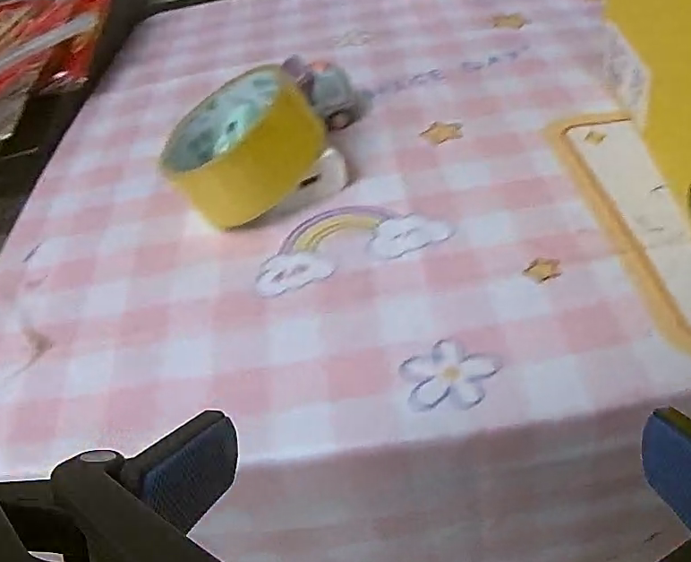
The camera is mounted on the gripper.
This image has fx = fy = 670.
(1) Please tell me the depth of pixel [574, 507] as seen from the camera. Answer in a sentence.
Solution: It's roughly 28.8 centimetres from the lens.
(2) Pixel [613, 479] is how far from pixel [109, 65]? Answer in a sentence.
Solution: It's about 56.9 centimetres.
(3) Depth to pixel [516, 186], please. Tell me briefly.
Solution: 36.6 centimetres or so.
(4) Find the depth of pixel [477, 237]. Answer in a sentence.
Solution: It's 33.9 centimetres away.
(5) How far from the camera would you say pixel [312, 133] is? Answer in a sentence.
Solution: I'd say 36.4 centimetres.
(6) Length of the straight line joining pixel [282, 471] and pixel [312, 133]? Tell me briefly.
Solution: Close to 18.7 centimetres.
